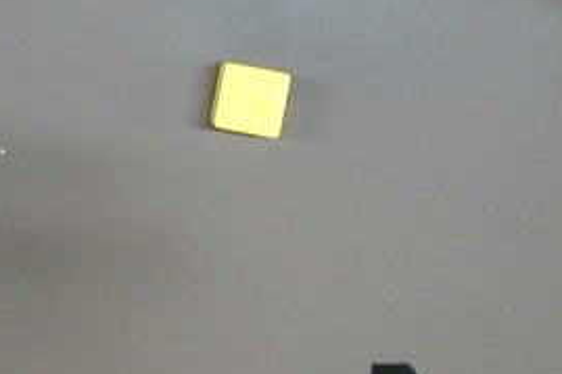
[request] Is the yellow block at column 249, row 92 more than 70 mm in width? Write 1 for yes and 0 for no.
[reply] 0
